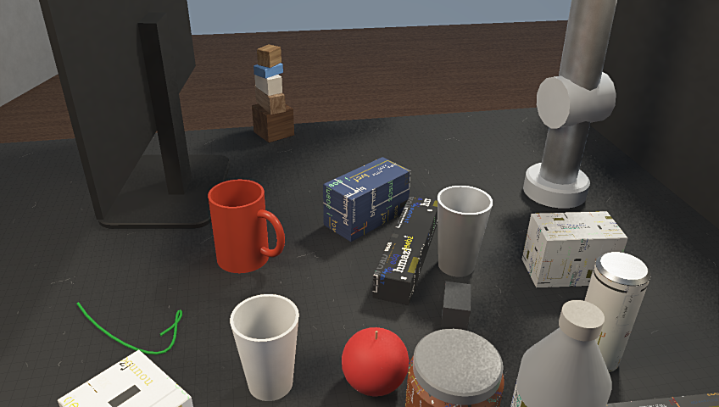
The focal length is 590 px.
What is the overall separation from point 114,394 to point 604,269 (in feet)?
1.53

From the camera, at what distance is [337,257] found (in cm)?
83.0

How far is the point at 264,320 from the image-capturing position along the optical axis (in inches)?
24.70

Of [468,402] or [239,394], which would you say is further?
[239,394]

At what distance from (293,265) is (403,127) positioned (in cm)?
48.3

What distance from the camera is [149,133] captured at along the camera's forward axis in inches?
33.64

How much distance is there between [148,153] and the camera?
1082mm

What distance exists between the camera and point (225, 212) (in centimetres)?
74.5

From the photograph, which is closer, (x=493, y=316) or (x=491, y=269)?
(x=493, y=316)

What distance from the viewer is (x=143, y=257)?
82.2 cm

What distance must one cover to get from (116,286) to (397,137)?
0.59 metres

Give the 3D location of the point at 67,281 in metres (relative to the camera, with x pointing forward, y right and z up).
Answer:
(0.775, -0.381, -0.102)

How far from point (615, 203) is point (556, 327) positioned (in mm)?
335

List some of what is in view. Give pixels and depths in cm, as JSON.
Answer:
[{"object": "cup", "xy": [268, 354], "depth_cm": 57.4}, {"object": "box", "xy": [406, 252], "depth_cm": 77.9}, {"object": "block", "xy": [273, 123], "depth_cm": 111.0}]

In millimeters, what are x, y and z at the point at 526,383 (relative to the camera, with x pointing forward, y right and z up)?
(462, 130, -140)

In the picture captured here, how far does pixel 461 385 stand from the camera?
1.667ft

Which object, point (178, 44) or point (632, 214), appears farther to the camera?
point (178, 44)

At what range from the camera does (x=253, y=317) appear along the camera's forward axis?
2.035 feet
